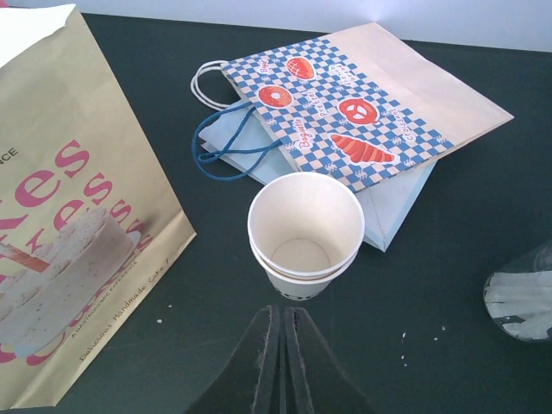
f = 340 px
Q1. I want to know how far the takeout coffee located at (304, 233) is from the camera. Reply in plain English.
A1. I'd say 0.344m.

Q2. the pink bag located at (69, 233) further from lens than the point at (439, 218)
Yes or no?
A2. No.

Q3. Report the depth value at the point at (57, 254). Reply in plain English.
A3. It's roughly 0.225m from the lens.

Q4. Please tell me the depth of the point at (512, 129) as seen from the camera. Reply in plain English.
A4. 0.455m, roughly.

Q5. In this picture, how far from the camera is the point at (473, 273)? Reply in plain English.
A5. Its depth is about 0.359m.

Q6. Of the point at (169, 356) and the point at (108, 224), which is a longer way from the camera? Reply in plain English.
A6. It would be the point at (169, 356).

Q7. What's the distance to the point at (103, 84) from the camera position? Reply in plain English.
A7. That's 0.193m.

Q8. For the log: distance between the pink bag located at (69, 233) and the takeout coffee located at (304, 233)? Reply in plain English.
A8. Around 0.207m, point to point.

